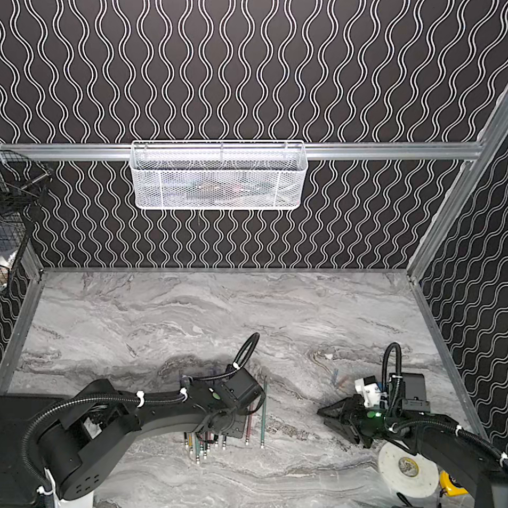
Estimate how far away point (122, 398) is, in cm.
52.3
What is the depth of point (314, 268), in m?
1.265
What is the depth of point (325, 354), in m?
1.044
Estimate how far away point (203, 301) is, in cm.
116.3
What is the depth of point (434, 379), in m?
0.997
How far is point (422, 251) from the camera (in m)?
1.188
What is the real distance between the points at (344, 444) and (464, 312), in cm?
48.6
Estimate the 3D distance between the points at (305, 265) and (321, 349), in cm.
32.6
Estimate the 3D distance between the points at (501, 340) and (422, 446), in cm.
44.8
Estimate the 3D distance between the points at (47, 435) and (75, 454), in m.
0.048
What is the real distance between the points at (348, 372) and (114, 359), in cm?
60.2
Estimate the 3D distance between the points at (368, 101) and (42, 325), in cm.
98.5
